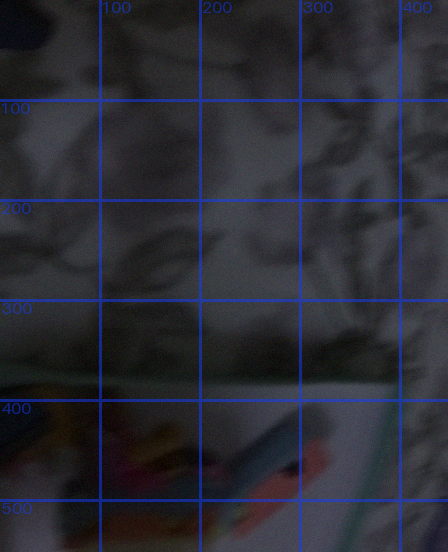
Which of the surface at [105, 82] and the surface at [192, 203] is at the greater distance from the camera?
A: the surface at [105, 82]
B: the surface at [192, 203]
B
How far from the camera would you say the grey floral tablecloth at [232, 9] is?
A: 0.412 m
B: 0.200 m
B
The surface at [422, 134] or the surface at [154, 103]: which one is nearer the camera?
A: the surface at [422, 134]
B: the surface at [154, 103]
B
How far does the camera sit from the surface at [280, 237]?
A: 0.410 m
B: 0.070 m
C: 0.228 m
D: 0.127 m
C
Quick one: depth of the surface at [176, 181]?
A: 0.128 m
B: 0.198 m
B
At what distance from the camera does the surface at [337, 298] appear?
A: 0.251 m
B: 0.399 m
A
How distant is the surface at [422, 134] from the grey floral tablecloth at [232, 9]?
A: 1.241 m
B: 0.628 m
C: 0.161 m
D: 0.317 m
C
